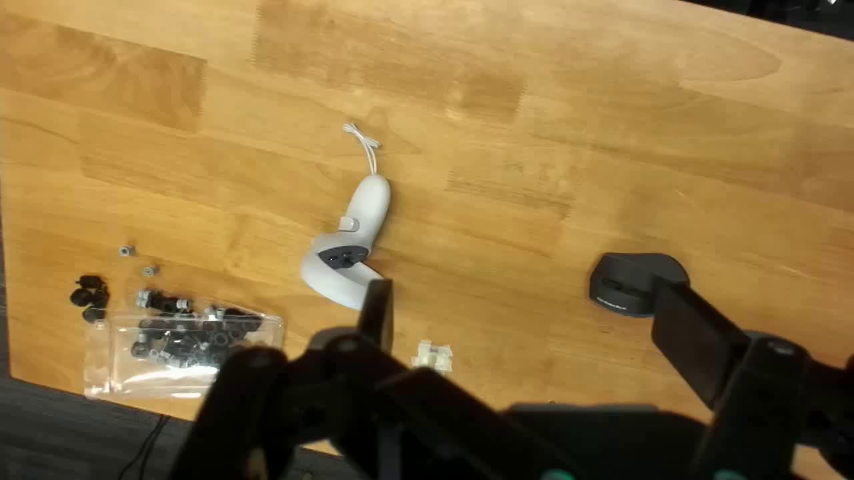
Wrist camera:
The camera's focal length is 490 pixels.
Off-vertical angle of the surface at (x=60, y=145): 90 deg
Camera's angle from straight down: 17 deg
